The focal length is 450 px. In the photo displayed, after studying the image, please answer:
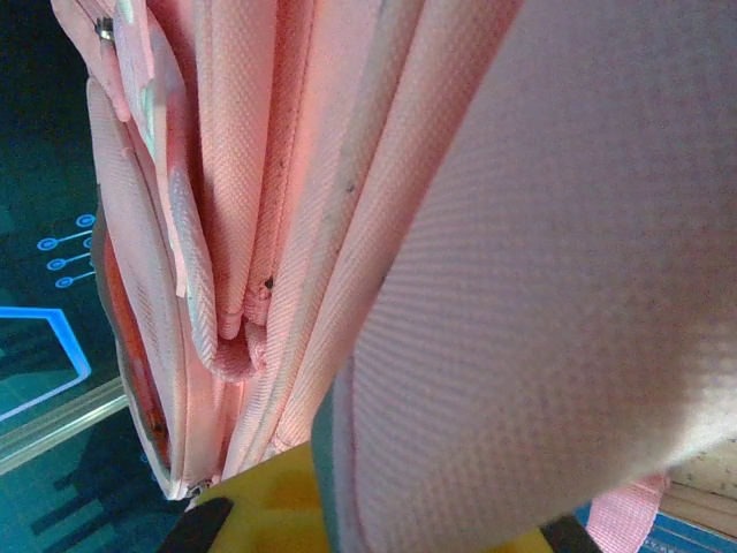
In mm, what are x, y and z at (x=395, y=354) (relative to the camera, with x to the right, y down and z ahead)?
(3, 10, 61)

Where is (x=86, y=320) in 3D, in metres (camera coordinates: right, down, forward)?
(-0.374, 0.052, 0.590)

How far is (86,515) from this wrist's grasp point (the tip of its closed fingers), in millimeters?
810

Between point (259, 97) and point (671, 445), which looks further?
point (259, 97)

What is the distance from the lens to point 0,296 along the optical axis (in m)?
0.464

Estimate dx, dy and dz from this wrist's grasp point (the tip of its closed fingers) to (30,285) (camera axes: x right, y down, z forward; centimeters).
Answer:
(-36.5, -3.0, 38.5)

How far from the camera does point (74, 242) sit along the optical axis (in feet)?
1.538

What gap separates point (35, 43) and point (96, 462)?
0.657 metres

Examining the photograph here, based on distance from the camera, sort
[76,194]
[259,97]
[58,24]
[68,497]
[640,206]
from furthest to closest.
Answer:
[68,497], [76,194], [58,24], [259,97], [640,206]

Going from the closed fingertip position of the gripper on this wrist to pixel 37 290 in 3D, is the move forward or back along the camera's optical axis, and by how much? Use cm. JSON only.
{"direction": "forward", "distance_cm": 39.7}

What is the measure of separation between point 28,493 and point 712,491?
86.3cm

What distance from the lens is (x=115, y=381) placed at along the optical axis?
0.767 metres

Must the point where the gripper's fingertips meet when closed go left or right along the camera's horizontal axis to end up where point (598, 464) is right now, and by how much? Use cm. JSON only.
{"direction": "right", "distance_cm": 2.3}

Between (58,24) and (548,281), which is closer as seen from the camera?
(548,281)

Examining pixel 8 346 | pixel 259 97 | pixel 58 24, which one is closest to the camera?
pixel 259 97

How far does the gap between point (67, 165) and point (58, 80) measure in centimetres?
8.4

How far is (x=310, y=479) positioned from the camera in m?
0.070

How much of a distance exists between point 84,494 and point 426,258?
855 millimetres

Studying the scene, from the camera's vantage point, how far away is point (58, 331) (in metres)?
0.567

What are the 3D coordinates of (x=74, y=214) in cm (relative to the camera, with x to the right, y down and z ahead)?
(-29.2, -6.5, 44.1)

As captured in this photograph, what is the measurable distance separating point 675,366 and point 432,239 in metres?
0.031

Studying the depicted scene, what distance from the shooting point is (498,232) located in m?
0.054

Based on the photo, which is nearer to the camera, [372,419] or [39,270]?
[372,419]

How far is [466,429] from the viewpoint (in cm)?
5.3

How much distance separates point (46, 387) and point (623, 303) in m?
0.801

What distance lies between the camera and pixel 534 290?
0.050 meters

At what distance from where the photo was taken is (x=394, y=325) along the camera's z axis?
0.062 m
